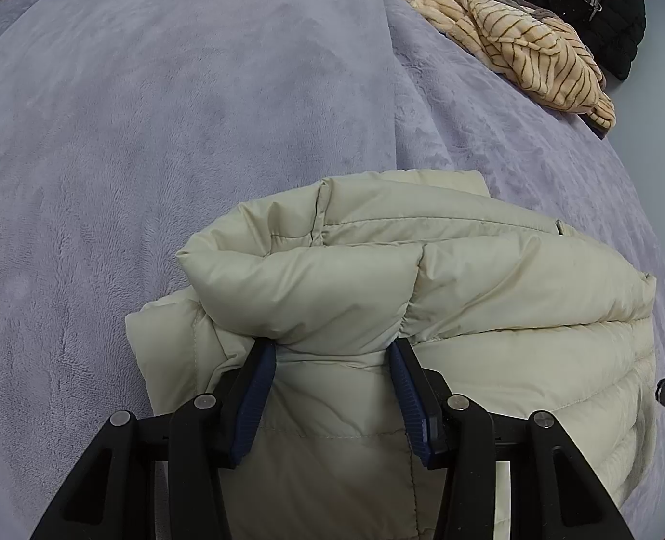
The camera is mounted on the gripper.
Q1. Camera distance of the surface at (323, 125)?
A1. Roughly 163 millimetres

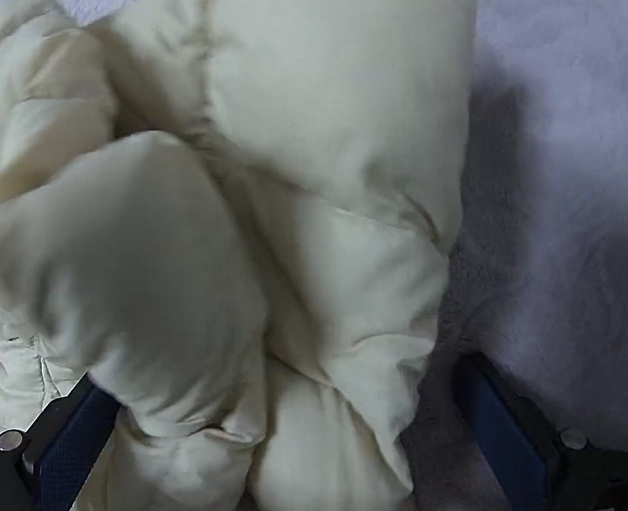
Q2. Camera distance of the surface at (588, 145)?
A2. Roughly 94 millimetres

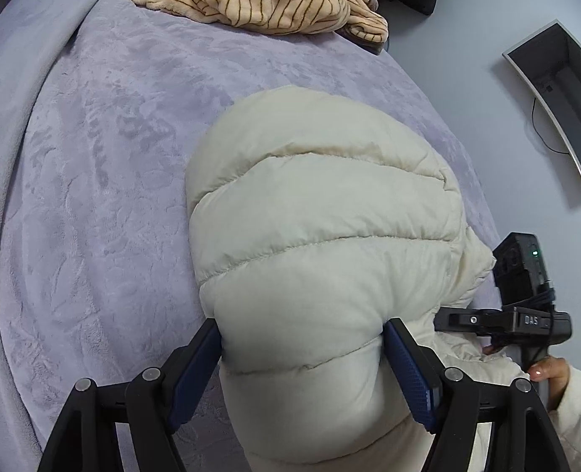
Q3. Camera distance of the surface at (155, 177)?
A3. Roughly 167 millimetres

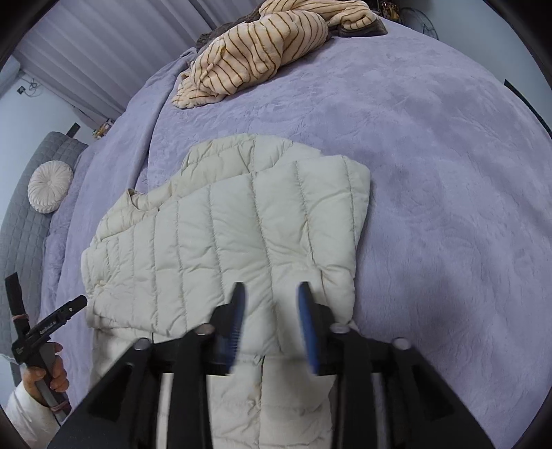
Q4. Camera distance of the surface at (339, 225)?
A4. Roughly 155 millimetres

